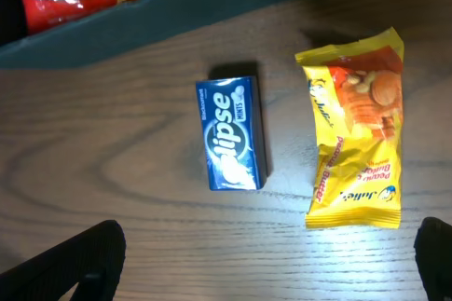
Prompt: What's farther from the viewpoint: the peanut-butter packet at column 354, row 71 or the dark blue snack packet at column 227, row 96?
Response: dark blue snack packet

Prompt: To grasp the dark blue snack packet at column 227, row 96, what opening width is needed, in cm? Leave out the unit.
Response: 3.9

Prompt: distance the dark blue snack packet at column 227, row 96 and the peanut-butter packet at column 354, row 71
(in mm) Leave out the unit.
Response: 80

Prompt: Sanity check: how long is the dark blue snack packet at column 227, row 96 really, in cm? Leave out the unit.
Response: 7.4

